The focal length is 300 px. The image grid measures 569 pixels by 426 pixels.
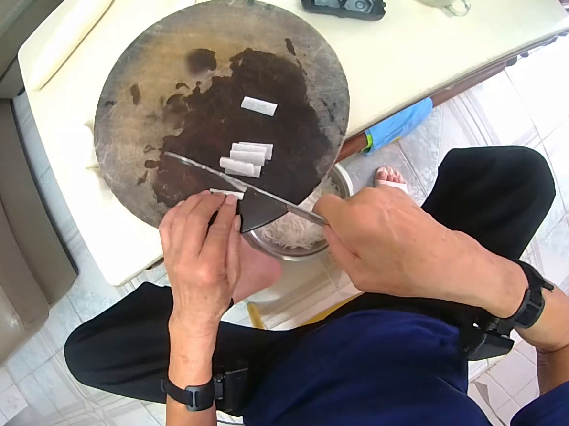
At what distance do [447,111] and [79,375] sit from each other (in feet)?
3.662

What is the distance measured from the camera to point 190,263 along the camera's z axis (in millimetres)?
252

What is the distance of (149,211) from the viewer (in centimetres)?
31.3

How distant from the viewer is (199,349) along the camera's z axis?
0.913 ft

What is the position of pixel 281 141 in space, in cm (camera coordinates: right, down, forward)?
(-0.2, -7.7, 30.7)

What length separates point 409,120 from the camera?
26.35 inches

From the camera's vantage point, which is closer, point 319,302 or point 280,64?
point 280,64

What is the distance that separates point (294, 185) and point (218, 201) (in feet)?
0.261

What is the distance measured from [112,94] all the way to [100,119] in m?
0.036

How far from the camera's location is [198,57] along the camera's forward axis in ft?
1.022

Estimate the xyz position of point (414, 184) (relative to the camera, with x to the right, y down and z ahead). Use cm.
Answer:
(38.6, -9.5, 81.1)

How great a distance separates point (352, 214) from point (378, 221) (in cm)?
1.8

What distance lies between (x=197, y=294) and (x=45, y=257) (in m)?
0.811

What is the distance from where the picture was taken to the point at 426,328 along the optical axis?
0.329 m

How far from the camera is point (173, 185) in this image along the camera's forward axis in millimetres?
314

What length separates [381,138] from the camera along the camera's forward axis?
0.681 meters

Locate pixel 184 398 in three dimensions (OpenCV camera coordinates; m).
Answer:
(-0.110, 0.207, 0.268)

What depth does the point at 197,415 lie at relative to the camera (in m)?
0.271

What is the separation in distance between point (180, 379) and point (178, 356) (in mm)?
28

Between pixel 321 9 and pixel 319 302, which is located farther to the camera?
pixel 319 302
